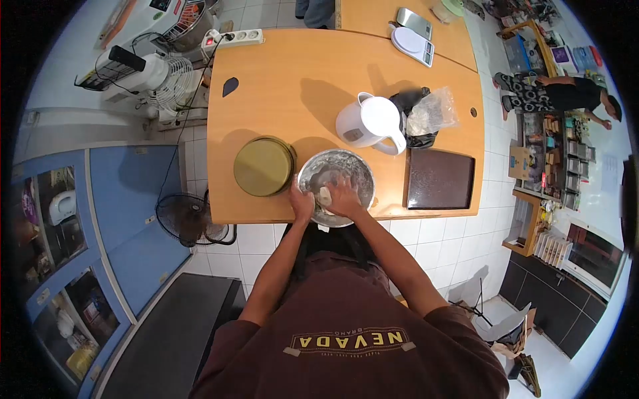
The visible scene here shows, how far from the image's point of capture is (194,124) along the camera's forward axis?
116.4 centimetres

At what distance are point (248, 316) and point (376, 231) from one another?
35.4cm

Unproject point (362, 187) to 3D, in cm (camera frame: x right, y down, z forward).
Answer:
(12.7, -6.4, 66.1)

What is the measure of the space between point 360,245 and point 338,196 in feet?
0.515

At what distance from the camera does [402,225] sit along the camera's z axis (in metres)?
1.540

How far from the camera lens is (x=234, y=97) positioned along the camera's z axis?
22.67 inches

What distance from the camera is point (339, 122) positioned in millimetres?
617

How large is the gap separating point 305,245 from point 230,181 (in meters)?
0.340

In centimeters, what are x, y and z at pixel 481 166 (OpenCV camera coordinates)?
(74.5, -19.1, 74.5)

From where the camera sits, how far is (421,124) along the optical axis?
0.604 meters

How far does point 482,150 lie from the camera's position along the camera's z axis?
2.387 feet

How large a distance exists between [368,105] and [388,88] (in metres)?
0.294

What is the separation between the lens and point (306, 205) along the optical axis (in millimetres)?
568

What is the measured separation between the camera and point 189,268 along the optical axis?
1226 mm

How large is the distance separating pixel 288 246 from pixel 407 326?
1.086 feet

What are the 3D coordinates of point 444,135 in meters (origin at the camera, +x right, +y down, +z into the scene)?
(0.504, -0.300, 0.710)

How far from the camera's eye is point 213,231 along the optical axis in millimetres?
1131

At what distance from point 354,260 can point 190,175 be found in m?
1.360
